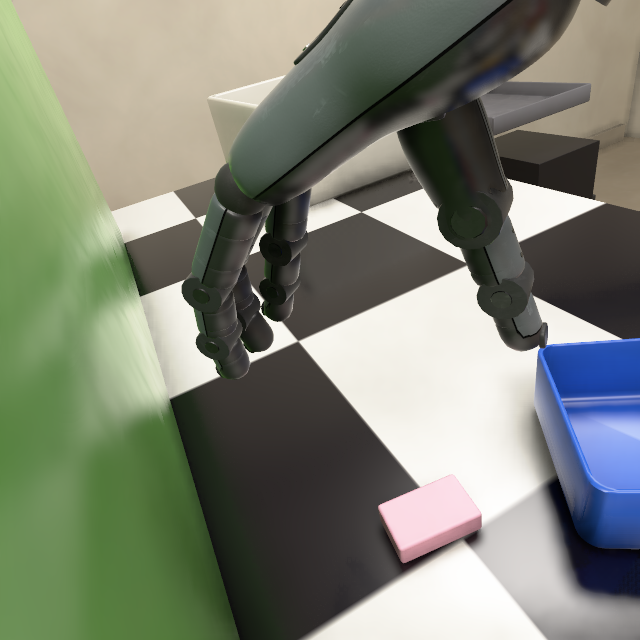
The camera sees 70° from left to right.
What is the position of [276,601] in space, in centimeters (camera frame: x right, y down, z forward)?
(-2.3, 15.1, 24.6)

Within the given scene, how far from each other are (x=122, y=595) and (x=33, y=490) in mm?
39

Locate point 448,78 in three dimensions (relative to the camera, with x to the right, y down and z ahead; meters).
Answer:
(0.027, -0.051, 0.097)

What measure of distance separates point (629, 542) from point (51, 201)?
1.125ft

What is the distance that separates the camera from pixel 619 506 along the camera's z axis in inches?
8.33

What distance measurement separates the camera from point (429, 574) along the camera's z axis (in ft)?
0.794

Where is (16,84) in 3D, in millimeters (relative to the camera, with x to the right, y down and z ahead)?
(-204, -159, 308)

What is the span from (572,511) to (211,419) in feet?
0.850

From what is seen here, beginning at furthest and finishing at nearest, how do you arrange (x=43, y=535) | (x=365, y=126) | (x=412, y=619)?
(x=412, y=619) > (x=365, y=126) > (x=43, y=535)

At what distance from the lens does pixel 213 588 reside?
21.9cm

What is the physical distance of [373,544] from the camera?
261 millimetres

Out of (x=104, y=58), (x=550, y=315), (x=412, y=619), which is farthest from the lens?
(x=104, y=58)

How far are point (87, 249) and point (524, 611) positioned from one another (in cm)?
32.1

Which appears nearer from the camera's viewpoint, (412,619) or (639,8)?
(412,619)

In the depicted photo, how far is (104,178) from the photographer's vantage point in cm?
163.9

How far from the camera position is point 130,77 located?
1.542m

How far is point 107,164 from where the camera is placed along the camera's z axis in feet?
5.328

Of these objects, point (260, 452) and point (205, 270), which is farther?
point (260, 452)

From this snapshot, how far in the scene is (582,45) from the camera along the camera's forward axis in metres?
2.289

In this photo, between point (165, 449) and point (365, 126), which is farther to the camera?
point (165, 449)

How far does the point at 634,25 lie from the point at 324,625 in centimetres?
317.5

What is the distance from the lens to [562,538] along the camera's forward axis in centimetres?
24.4

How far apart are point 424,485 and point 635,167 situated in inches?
106.50
